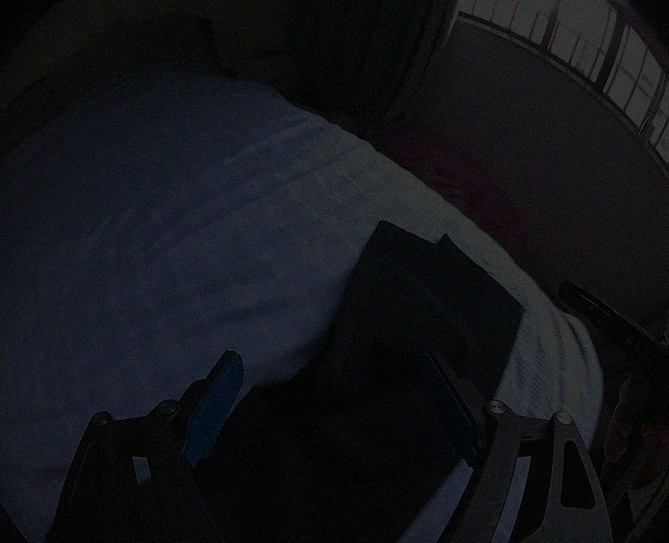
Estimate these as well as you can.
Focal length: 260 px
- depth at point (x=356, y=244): 34.7 centimetres
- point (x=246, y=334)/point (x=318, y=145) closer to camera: point (x=246, y=334)
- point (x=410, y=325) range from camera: 28.3 centimetres
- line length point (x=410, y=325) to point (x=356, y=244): 12.9 centimetres
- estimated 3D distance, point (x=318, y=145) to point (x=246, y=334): 39.0 centimetres
